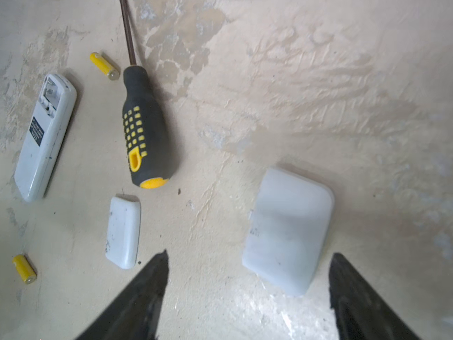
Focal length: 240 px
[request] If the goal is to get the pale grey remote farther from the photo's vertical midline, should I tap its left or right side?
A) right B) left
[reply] A
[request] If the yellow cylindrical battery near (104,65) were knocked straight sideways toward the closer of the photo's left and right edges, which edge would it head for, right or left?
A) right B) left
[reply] B
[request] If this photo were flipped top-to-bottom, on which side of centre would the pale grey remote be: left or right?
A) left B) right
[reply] A
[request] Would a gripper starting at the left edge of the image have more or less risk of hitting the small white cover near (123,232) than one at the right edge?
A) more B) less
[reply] A
